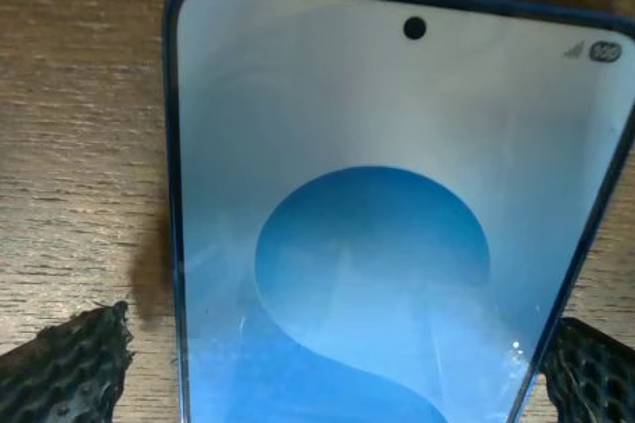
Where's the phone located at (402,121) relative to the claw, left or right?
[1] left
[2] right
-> [2] right
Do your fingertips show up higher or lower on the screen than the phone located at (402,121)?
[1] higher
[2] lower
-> [2] lower
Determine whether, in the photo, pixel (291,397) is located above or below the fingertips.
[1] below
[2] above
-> [1] below
